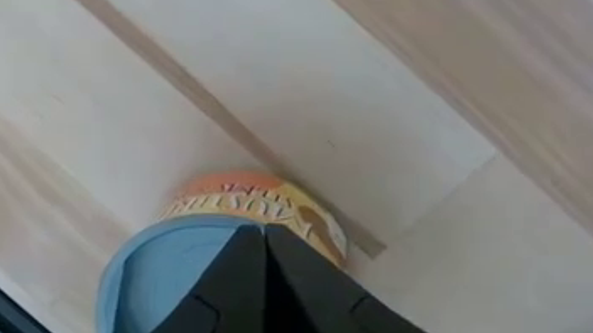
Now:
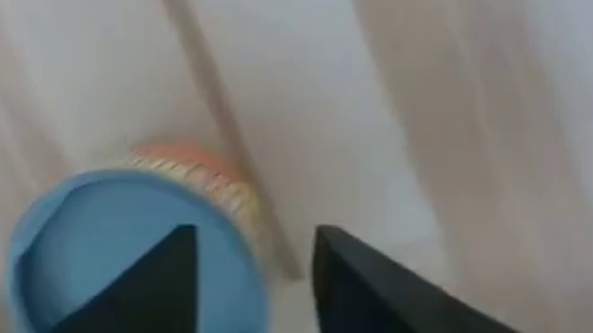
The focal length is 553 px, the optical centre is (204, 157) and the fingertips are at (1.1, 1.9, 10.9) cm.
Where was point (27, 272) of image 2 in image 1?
[121, 327]
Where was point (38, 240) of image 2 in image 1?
[122, 301]
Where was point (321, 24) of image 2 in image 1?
[288, 9]
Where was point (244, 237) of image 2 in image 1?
[296, 232]
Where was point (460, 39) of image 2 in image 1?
out of view
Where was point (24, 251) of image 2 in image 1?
[115, 313]
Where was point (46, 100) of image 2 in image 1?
[86, 185]
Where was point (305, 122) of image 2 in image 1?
[315, 105]
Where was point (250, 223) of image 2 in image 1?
[300, 218]
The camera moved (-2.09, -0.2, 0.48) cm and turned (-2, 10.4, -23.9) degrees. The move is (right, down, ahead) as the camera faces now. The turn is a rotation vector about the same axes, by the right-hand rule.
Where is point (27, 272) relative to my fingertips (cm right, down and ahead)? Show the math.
In image 1: (121, 327)
Lens distortion: small
Corrected for the turn = (121, 327) rotated by (2, -10.4, 23.9) degrees = (-44, 244)
Shift in x = -44 − 27 = -71 px
Pixels from centre = -44 − 204 = -248 px
Depth = (focal length × move right − pixels from centre × move ahead) ÷ shift = (553 × (-2.09) − (-248) × 0.48) ÷ (-71) = (-1155.77 − (-119.04)) ÷ (-71) = -1036.73 ÷ (-71) = 14.6 cm
Right of the camera = (x − centre x) × depth ÷ focal length = (27 − 204) × 14.6 ÷ 553 = -4.7 cm
Down from the camera = (y − centre y) × depth ÷ focal length = (272 − 157) × 14.6 ÷ 553 = 3.0 cm
Offset = (right, down, depth) − fingertips = (-4.7, 3.0, 14.6) − (1.1, 1.9, 10.9) = (-5.8, 1.1, 3.7) cm
Would the fingertips close on that exact spot? no
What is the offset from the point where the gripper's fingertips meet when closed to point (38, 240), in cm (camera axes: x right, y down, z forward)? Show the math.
In image 1: (122, 301)
Lens distortion: small
Corrected for the turn = (122, 301) rotated by (2, -10.4, 23.9) degrees = (-32, 219)
Shift in x = -32 − 38 = -70 px
Pixels from centre = -32 − 204 = -236 px
Depth = (focal length × move right − pixels from centre × move ahead) ÷ shift = (553 × (-2.09) − (-236) × 0.48) ÷ (-70) = (-1155.77 − (-113.28)) ÷ (-70) = -1042.49 ÷ (-70) = 14.9 cm
Right of the camera = (x − centre x) × depth ÷ focal length = (38 − 204) × 14.9 ÷ 553 = -4.5 cm
Down from the camera = (y − centre y) × depth ÷ focal length = (240 − 157) × 14.9 ÷ 553 = 2.2 cm
Offset = (right, down, depth) − fingertips = (-4.5, 2.2, 14.9) − (1.1, 1.9, 10.9) = (-5.6, 0.3, 4.0) cm
Would the fingertips close on that exact spot? no
